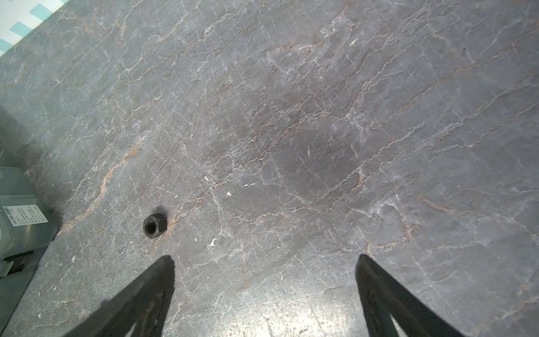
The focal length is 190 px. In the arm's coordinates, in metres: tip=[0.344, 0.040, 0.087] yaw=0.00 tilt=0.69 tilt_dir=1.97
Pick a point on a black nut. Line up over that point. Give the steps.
Black nut: at (154, 225)
Going straight down, the gripper lands at: (289, 236)
Offset right in the picture ≈ -0.146 m
Offset up in the picture ≈ 0.003 m
Picture right, in the arm's axes = (cos(yaw), sin(yaw)) = (cos(0.00), sin(0.00)) = (1.000, 0.000)
Picture up, in the arm's axes = (-sin(yaw), cos(yaw)) = (0.000, 1.000)
Move = offset right * picture right + offset up * picture up = -0.146 * (1.000, 0.000) + 0.003 * (0.000, 1.000) = (-0.146, 0.003) m
Goal = tip + move = (0.344, 0.040) + (-0.146, 0.003) = (0.198, 0.043) m
Distance to move = sqrt((-0.146)^2 + 0.003^2) = 0.146 m
Already lined up (within 0.02 m)? 0.146 >= 0.02, so no
